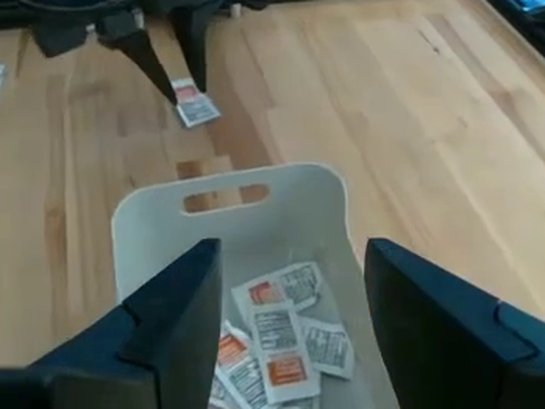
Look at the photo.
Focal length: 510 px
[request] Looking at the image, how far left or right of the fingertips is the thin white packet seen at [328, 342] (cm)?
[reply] right 3.6cm
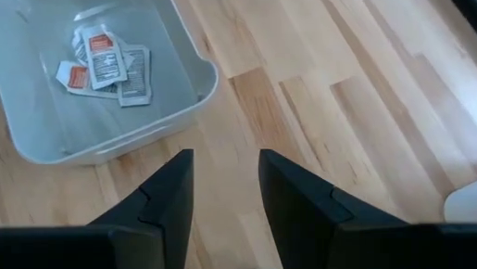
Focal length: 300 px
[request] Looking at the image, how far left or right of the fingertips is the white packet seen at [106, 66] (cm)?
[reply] left 10.0cm
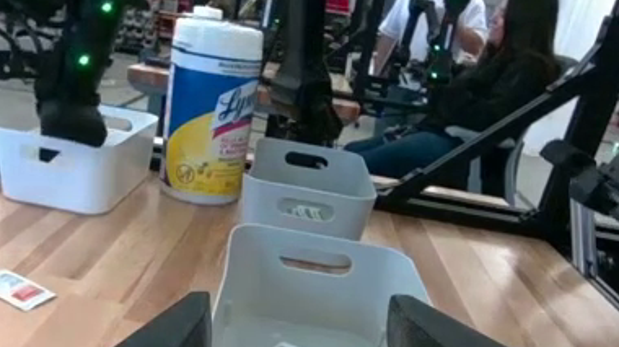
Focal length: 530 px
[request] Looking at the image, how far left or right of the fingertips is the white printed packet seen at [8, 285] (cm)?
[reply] left 21.7cm
